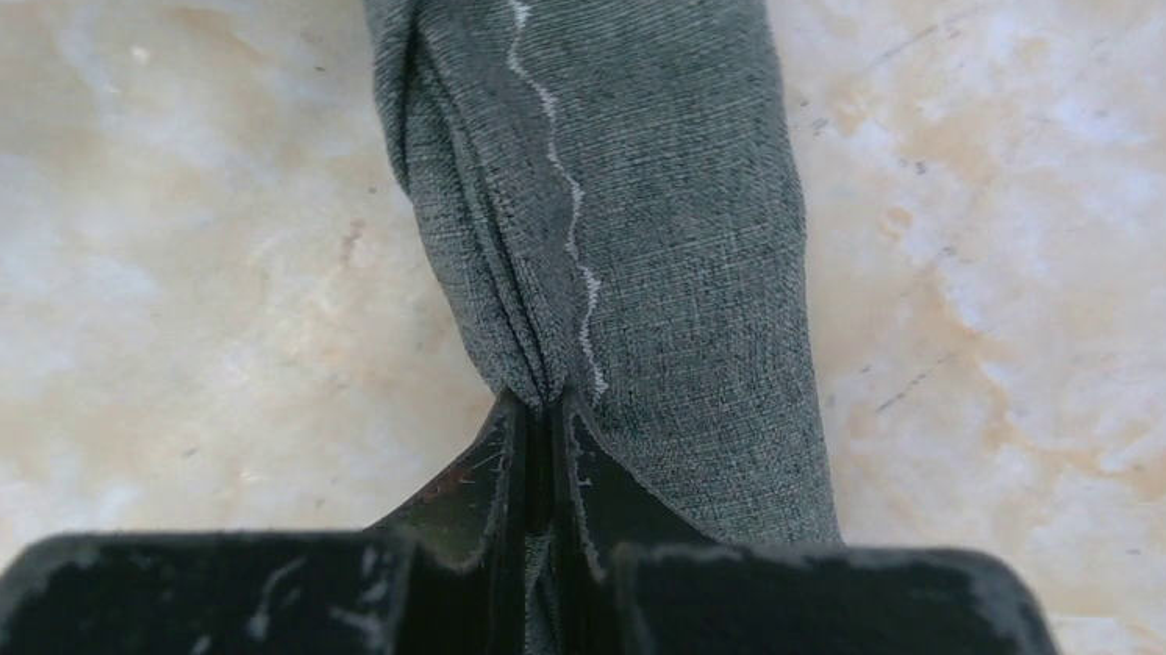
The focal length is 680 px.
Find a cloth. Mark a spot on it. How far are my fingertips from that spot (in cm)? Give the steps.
Where the fingertips would meet: at (545, 403), depth: about 14.9 cm
Cloth: at (579, 93), depth: about 14.2 cm
Ahead = object depth - fingertip depth = 14.2 - 14.9 = -0.7 cm
Right of the fingertips: about 0.7 cm
Down from the fingertips: about -6.6 cm
Total distance = sqrt(ahead^2 + right^2 + down^2) = sqrt((-0.7)^2 + 0.7^2 + (-6.6)^2) = 6.7 cm
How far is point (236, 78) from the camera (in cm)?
14.1
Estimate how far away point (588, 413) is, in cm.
12.5
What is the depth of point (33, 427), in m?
0.146
